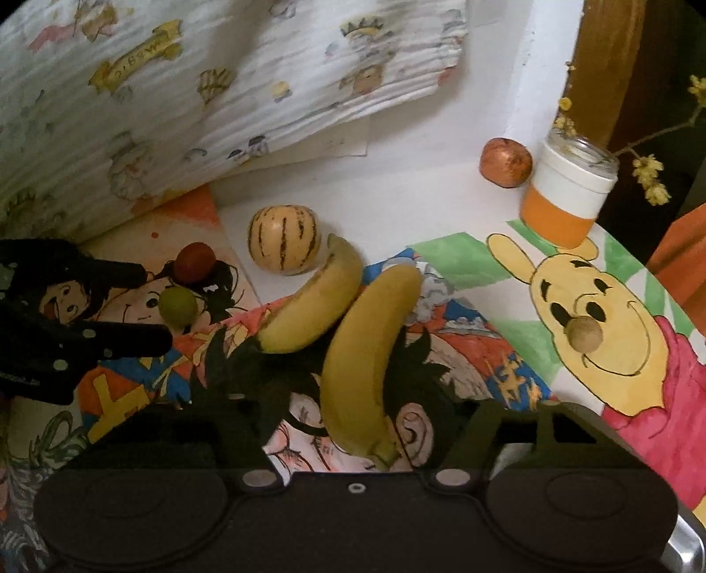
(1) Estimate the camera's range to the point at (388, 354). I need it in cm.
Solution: 17.1 centimeters or so.
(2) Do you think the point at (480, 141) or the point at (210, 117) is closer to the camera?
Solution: Closer: the point at (210, 117)
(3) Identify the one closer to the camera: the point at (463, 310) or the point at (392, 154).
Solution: The point at (463, 310) is closest.
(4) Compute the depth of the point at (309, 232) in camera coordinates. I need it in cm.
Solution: 20.8 centimeters or so.
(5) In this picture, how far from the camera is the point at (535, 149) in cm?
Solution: Depth: 36.0 centimeters.
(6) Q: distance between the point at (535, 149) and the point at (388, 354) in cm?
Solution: About 37.5 centimeters.
